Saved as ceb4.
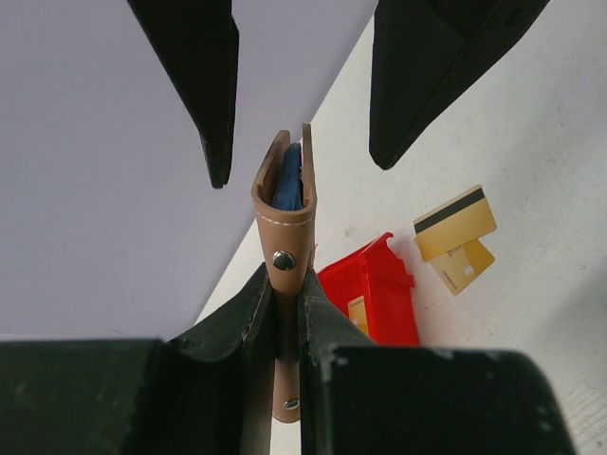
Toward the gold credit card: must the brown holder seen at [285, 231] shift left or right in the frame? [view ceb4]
right
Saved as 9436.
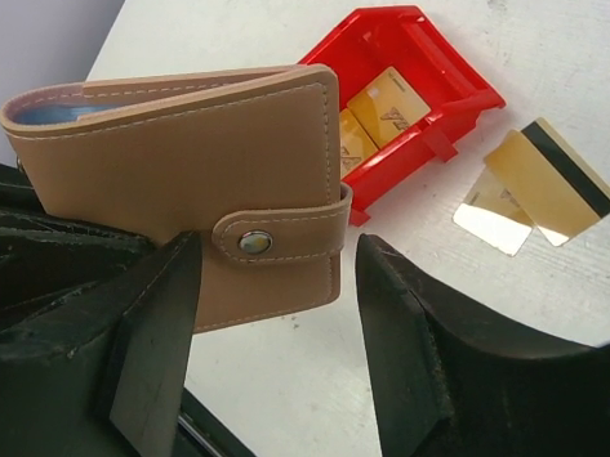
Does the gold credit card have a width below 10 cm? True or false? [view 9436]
True
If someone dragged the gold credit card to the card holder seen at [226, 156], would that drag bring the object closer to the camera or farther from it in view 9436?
closer
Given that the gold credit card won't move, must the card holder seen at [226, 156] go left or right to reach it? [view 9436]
right
